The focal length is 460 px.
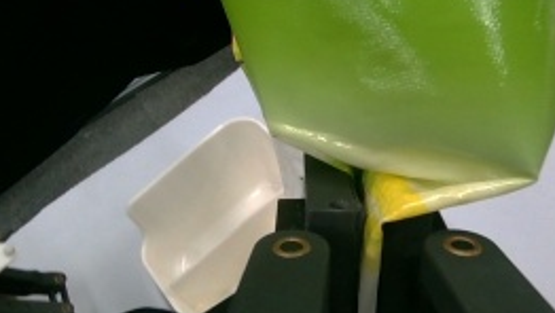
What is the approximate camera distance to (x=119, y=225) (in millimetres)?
474

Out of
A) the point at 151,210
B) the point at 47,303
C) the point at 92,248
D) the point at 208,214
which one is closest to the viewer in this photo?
the point at 47,303

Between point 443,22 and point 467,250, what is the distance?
37 mm

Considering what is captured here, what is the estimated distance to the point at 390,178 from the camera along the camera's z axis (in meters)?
0.083

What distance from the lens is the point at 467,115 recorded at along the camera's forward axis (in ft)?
0.253

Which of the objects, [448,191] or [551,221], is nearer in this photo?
[448,191]

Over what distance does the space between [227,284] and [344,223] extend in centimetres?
32.7

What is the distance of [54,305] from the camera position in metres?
0.319

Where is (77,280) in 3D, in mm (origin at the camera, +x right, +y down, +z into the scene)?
(-186, 117, 452)

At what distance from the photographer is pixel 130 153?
0.521m

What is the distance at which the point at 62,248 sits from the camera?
47.8cm

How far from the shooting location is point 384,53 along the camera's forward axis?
76 mm

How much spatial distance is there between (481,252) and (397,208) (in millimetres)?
15

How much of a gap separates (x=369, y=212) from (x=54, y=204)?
501 mm

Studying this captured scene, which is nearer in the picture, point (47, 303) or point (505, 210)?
point (47, 303)

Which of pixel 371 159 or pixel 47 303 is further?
pixel 47 303

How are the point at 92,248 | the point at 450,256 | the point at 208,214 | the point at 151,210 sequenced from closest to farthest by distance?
the point at 450,256
the point at 151,210
the point at 208,214
the point at 92,248

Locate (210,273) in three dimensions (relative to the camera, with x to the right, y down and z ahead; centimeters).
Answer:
(-5.1, 9.2, 36.6)

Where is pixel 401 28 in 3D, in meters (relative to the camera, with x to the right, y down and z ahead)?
(0.021, -0.021, 0.075)

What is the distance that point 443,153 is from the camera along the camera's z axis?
0.261 ft

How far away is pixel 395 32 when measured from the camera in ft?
0.246

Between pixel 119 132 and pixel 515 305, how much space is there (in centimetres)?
165.8

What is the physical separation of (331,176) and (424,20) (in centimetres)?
3.3
